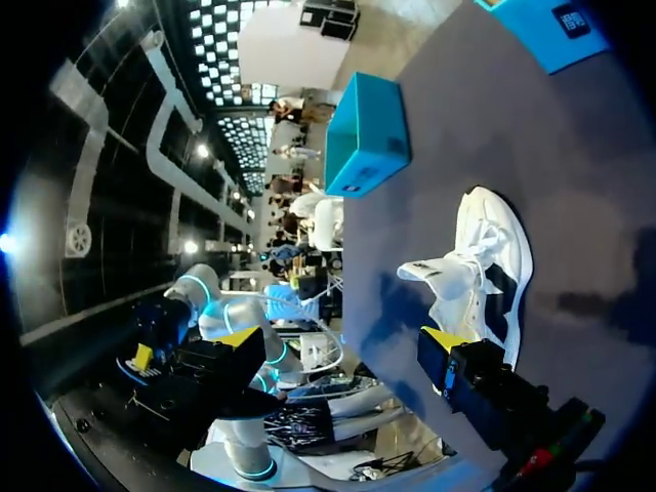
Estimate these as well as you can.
How far would I have to move to get from the shoe at (484, 269) to point (447, 149) in a straight line in centimetres? Roughly is fine.
27
Give me the range from the camera to the shoe at (484, 269). (Unit: centimetres) Roughly is fine.
22
What's the depth to point (224, 255) in centimetres? Roughly is fine.
646
So is point (447, 149) further from the camera than 70cm, would you say?
No.
depth check: point (456, 112) beyond point (192, 228)?
No.
Which one is closer to the lens, point (432, 85) or point (352, 108), in this image?
point (432, 85)
In this picture, how far from the camera is point (333, 201) in centimetres? Roughly is fine.
180
Between point (224, 255) and point (432, 85), how far is it in centimetres? Roughly is fine.
738
